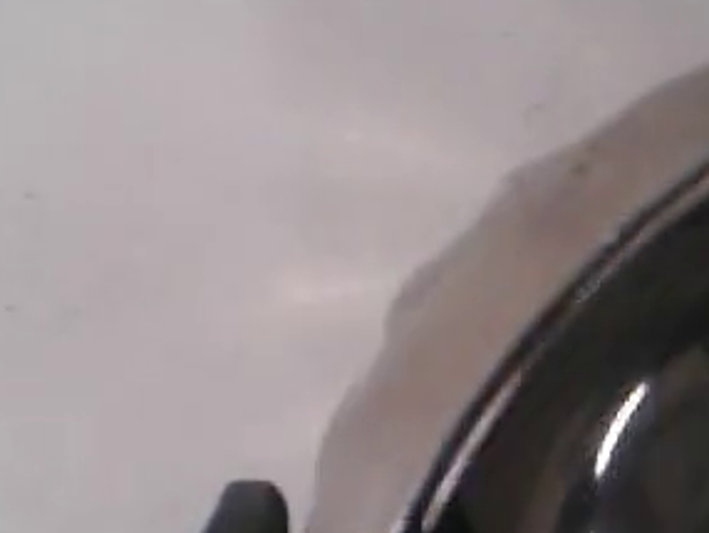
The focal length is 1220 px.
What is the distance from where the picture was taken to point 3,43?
0.438ft

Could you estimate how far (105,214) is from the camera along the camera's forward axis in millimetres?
141

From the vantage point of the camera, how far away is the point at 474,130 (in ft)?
0.47

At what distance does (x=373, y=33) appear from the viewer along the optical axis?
5.43 inches

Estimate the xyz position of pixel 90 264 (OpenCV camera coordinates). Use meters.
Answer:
(-0.031, 0.000, 0.142)

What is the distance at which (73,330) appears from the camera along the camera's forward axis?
0.471 feet

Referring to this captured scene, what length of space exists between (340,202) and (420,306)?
0.053ft

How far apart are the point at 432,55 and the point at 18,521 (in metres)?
0.07

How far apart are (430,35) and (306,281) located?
3.2 centimetres

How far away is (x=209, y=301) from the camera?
145 millimetres

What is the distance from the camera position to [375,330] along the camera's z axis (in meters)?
0.15

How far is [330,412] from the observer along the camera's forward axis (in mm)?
150

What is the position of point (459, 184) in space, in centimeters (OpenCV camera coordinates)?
(1.2, -1.0, 14.5)

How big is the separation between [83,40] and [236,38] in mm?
17

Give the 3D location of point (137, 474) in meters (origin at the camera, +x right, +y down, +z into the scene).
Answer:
(-0.027, 0.026, 0.150)

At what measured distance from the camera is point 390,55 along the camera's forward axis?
139mm
